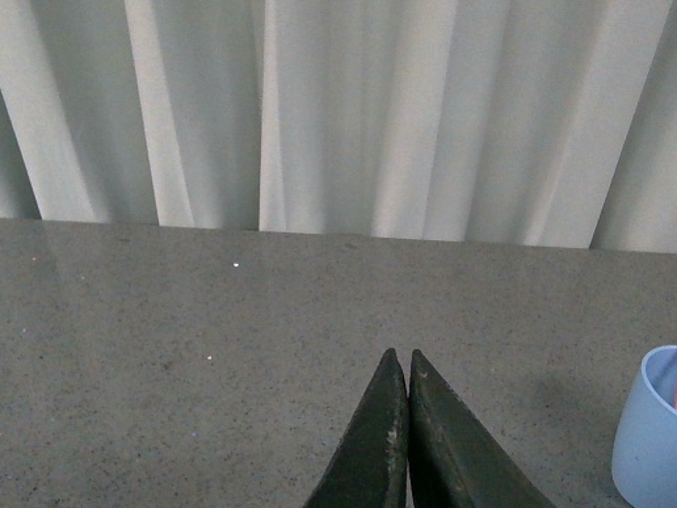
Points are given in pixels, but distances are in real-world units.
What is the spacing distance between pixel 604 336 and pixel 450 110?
0.288 m

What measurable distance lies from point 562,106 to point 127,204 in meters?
0.552

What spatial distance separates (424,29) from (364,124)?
0.129 m

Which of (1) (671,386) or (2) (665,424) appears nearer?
(2) (665,424)

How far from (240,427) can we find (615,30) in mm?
519

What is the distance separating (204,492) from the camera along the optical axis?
1.179 feet

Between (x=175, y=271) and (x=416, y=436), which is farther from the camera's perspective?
(x=175, y=271)

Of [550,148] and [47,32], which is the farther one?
[550,148]

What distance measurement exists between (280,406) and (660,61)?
1.761 ft

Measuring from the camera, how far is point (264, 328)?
51.7 centimetres

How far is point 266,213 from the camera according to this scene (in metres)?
0.665

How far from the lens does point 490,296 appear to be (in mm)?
579

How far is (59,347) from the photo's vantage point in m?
0.485

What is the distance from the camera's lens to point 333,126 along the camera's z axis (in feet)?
1.998

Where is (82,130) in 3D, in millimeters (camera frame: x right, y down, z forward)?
(-300, -145, 616)

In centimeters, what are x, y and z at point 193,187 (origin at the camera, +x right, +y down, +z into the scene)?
(-17.6, -8.1, 64.0)

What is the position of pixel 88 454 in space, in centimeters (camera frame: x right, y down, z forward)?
(-18.4, 14.8, 38.4)

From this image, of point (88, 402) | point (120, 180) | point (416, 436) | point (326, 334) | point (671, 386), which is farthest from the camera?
point (120, 180)

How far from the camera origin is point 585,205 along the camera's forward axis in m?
0.641

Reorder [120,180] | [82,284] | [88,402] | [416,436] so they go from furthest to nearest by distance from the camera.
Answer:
[120,180]
[82,284]
[88,402]
[416,436]

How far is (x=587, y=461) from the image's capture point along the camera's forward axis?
0.389 m

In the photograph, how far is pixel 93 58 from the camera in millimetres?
585

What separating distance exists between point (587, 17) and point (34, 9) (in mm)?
564
